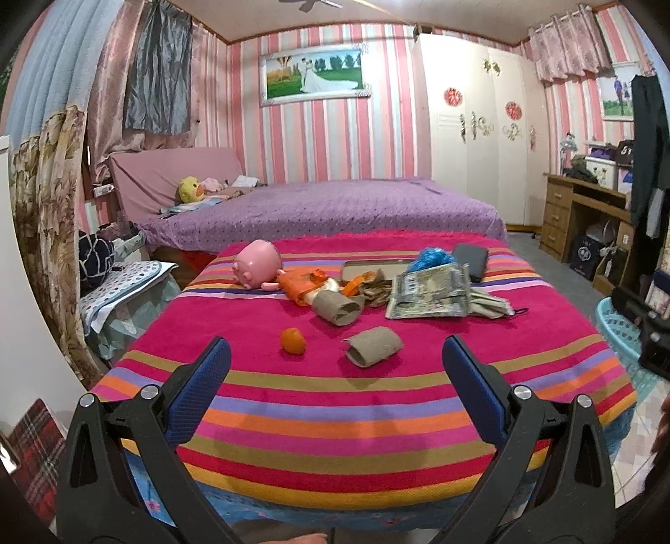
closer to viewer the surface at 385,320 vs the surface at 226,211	the surface at 385,320
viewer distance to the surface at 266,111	268.7 centimeters
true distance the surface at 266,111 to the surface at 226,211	201.8 centimeters
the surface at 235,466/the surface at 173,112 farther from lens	the surface at 173,112
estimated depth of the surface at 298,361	27.8 centimeters
